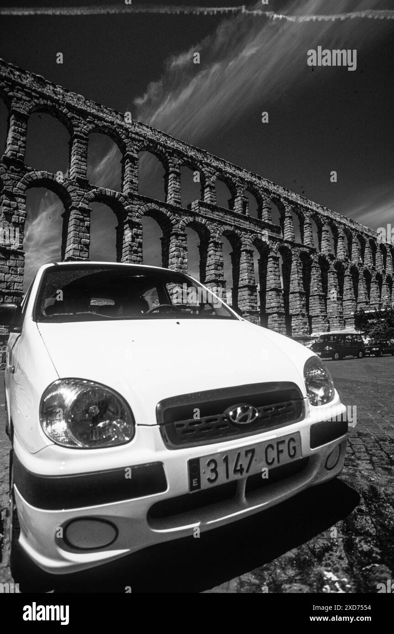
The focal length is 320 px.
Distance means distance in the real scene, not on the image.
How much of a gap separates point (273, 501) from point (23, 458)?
1166 mm

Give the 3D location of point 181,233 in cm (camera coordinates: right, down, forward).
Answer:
(-93, -517, 1959)

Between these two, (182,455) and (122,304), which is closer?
(182,455)

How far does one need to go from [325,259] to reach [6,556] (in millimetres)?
31314

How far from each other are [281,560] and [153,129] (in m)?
21.9

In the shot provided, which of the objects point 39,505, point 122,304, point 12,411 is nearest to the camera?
point 39,505

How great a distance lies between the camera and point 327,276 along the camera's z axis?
29969 mm

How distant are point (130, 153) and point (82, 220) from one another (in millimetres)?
5467

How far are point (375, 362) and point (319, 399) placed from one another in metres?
15.2

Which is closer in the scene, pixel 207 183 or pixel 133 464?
pixel 133 464

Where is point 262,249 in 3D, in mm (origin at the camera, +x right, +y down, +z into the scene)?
(5067, -5261, 24641)

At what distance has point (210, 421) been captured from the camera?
57.5 inches

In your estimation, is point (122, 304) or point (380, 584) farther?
point (122, 304)

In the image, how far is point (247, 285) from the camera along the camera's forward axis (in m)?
21.8

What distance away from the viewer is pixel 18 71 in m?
14.8

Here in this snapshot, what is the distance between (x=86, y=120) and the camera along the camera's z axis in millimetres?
16906

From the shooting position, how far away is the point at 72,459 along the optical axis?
125 centimetres

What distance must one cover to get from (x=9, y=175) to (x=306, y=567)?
55.5 ft

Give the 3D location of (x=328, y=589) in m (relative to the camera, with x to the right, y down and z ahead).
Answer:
(0.61, 1.26, 1.47)

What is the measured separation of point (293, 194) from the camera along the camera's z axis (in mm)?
27641

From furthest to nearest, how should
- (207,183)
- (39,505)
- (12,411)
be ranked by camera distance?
(207,183) → (12,411) → (39,505)

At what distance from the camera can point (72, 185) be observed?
626 inches

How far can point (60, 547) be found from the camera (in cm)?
122
